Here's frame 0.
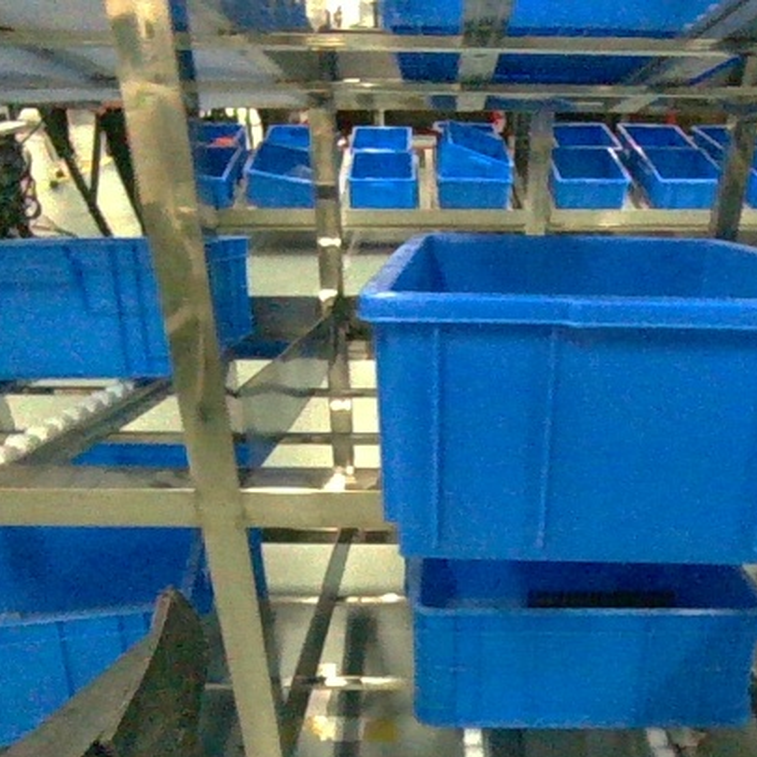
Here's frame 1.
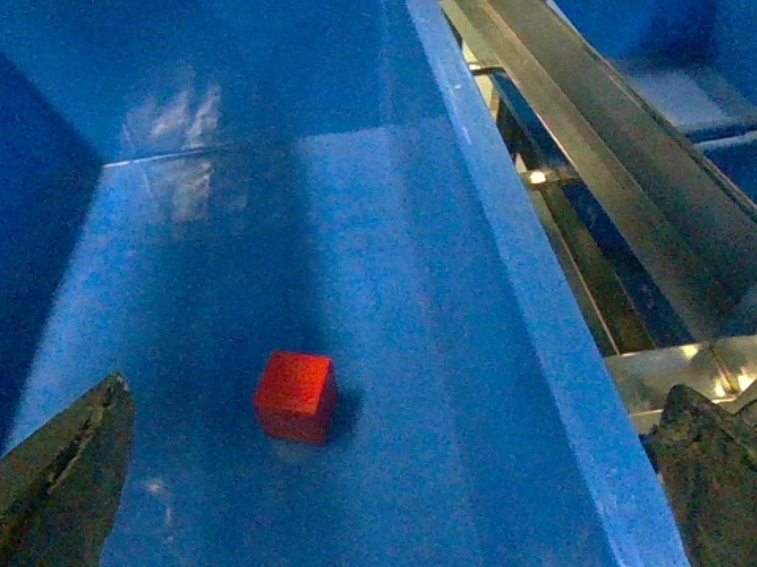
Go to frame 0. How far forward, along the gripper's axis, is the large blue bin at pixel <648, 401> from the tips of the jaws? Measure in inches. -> Around 12.7 inches
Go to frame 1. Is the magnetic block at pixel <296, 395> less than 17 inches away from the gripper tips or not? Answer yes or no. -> Yes
